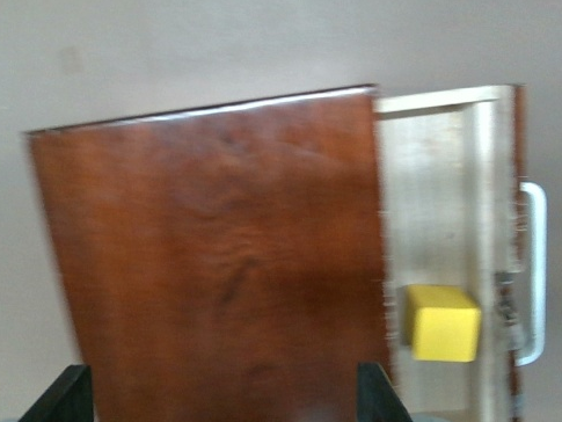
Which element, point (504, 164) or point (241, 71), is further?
point (241, 71)

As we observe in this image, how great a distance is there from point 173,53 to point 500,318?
0.420 m

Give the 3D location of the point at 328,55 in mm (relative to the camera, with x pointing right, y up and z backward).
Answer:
(51, 171, -493)

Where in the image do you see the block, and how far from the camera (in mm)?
(439, 324), 392 mm

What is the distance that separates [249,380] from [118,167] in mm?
196

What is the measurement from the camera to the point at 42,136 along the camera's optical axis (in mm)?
318

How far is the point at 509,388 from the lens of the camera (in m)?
0.392

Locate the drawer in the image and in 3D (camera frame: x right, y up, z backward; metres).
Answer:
(435, 188), at (0.136, 0.020, -0.407)

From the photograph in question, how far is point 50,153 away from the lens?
322mm

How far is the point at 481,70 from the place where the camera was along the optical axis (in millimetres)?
491

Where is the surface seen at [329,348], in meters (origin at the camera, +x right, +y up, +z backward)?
(0.037, -0.106, -0.350)

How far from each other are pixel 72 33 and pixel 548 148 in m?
0.551

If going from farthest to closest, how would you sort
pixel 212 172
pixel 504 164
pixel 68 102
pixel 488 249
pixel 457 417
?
1. pixel 68 102
2. pixel 457 417
3. pixel 488 249
4. pixel 504 164
5. pixel 212 172

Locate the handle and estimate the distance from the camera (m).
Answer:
[537, 269], 0.537 m

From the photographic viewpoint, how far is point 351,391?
0.359m

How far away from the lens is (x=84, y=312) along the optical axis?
0.353 metres

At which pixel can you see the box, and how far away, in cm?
(214, 269), 33.8 cm

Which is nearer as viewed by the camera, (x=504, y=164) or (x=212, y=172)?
(x=212, y=172)

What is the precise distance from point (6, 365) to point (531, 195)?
2.355ft

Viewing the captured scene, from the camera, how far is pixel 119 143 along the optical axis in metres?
0.318

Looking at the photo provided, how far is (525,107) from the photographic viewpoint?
499 mm
